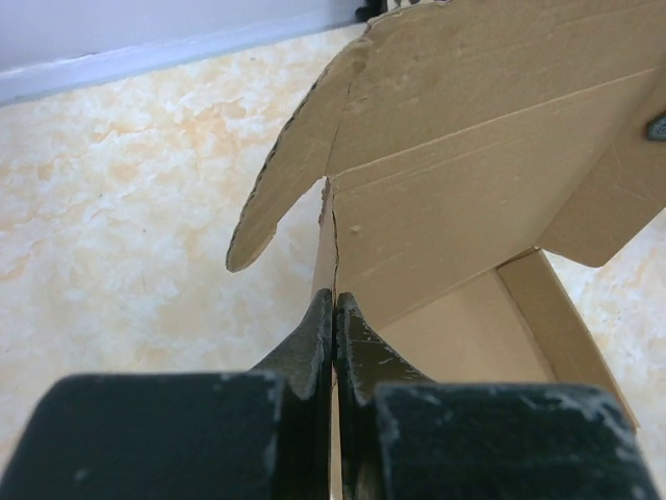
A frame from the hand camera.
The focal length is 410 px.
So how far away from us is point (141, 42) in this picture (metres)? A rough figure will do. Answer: 0.47 metres
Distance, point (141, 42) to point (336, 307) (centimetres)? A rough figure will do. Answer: 48 centimetres
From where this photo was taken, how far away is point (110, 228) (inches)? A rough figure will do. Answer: 16 inches
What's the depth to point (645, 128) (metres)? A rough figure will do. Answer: 0.26 metres
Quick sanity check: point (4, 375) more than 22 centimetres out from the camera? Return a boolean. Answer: True
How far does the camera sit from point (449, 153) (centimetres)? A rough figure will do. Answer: 18 centimetres
